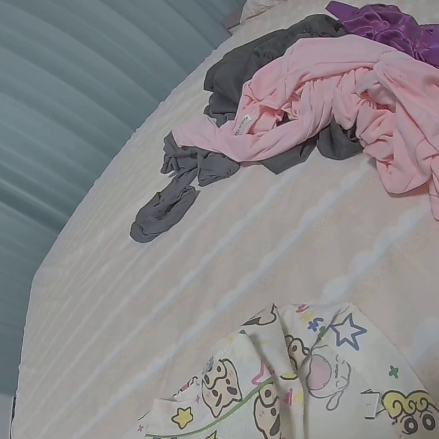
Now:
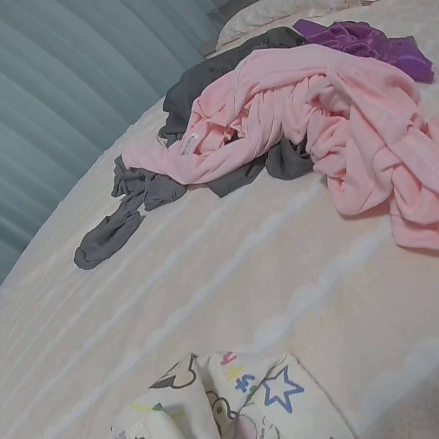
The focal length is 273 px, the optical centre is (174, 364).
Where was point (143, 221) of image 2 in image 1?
[198, 196]
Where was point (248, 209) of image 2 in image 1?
[305, 185]
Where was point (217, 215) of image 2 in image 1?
[276, 191]
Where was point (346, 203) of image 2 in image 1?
[393, 183]
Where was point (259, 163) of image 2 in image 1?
[311, 144]
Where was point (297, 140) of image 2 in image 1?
[347, 125]
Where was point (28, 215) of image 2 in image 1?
[62, 196]
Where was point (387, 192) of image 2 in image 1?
[427, 176]
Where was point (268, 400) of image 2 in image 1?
[339, 342]
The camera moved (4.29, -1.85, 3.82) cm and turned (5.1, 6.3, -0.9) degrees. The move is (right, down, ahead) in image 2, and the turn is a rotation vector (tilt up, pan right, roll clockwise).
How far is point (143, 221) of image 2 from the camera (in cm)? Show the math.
Match in image 1: (198, 196)
Lens distortion: too large to triangulate
Depth: about 36.6 cm
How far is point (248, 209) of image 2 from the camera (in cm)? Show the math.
Match in image 1: (305, 185)
Lens distortion: too large to triangulate
Depth: about 23.2 cm
